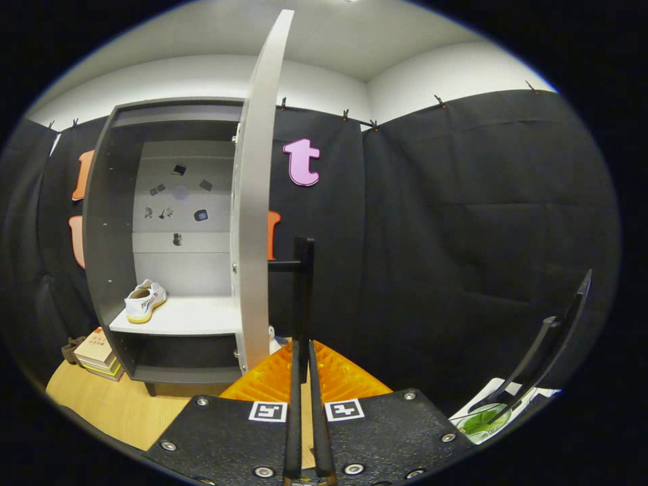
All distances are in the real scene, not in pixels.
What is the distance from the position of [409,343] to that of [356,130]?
1.299 meters

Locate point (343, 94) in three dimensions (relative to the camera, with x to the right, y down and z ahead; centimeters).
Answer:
(16.4, -111.9, 114.1)

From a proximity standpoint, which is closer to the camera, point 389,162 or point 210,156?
point 210,156

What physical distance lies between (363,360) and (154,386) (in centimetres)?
107.2

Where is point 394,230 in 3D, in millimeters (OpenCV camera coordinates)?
(353, -73, 1066)

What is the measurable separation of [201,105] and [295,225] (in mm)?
680

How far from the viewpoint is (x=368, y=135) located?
1119 mm

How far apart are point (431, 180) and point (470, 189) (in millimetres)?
197

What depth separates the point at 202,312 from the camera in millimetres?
475

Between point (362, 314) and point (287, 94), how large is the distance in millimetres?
1485

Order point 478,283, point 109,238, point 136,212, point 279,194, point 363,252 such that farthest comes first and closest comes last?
1. point 363,252
2. point 279,194
3. point 478,283
4. point 136,212
5. point 109,238

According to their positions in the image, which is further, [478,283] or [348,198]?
[348,198]

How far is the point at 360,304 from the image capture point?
1.154 meters

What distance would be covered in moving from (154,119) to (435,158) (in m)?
1.022

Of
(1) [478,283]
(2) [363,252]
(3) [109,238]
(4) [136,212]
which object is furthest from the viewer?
(2) [363,252]

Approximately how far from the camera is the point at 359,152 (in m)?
1.112

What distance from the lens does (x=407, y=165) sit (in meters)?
0.968

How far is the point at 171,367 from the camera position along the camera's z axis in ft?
1.367

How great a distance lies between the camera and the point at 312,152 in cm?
97.7

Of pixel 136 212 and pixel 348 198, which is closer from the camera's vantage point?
pixel 136 212

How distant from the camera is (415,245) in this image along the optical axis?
0.935m

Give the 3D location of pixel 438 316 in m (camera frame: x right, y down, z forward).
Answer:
(0.493, 0.343, 0.799)

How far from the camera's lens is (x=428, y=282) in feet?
2.829
